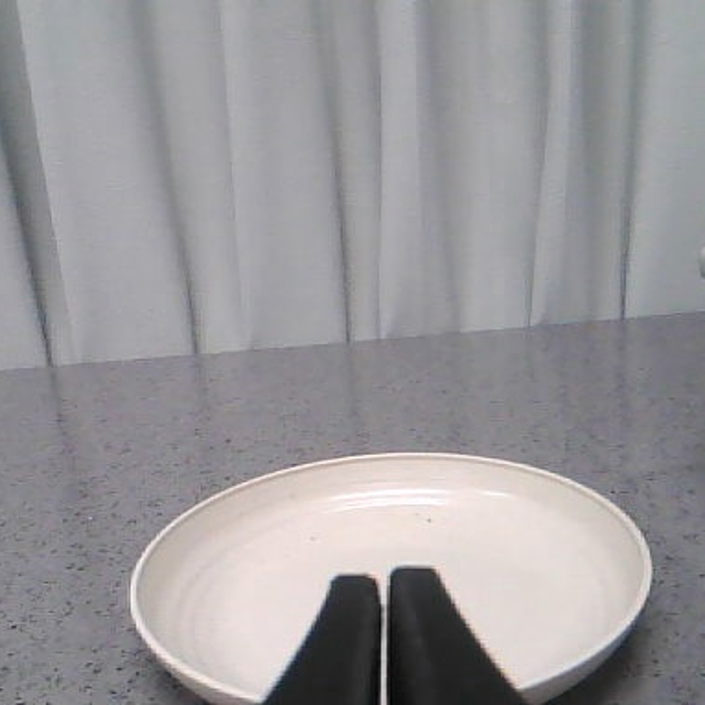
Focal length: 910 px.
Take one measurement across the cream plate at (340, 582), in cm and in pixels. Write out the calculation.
True size: about 19.0 cm
Opposite edges: (130, 592), (651, 569)
Size in pixels = sqrt((651 - 130)^2 + (592 - 569)^2) = 522 px
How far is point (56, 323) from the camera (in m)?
0.756
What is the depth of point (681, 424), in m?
0.538
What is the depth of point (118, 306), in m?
0.748
